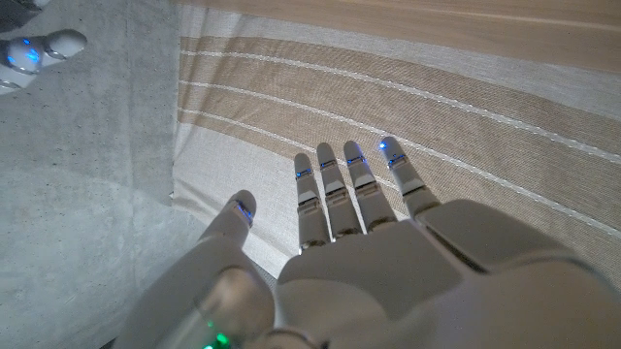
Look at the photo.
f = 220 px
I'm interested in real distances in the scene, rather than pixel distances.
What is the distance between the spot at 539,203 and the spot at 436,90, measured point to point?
11.7in

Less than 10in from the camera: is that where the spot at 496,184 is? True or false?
false

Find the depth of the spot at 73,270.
34.4in

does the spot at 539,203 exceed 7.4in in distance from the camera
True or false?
true

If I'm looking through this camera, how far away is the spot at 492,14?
12.0in

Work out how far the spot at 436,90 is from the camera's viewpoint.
19.3in

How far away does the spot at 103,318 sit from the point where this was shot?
41.1in

